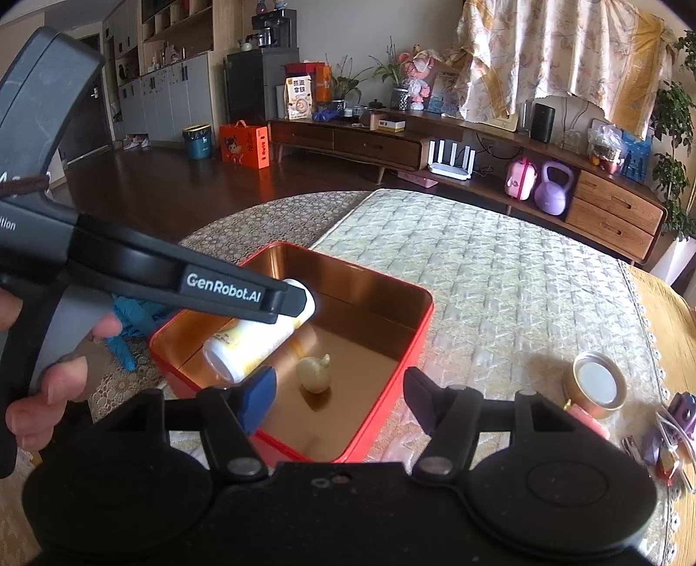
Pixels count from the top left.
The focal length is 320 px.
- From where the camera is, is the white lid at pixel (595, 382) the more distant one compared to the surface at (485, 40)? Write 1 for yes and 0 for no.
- 0
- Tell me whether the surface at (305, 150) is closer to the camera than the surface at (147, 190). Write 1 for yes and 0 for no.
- 0
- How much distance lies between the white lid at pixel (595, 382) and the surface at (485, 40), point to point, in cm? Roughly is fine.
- Best guess: 172 cm.
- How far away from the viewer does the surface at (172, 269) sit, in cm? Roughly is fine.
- Roughly 9 cm from the viewpoint.
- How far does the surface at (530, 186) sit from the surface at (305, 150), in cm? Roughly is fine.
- It comes to 166 cm.
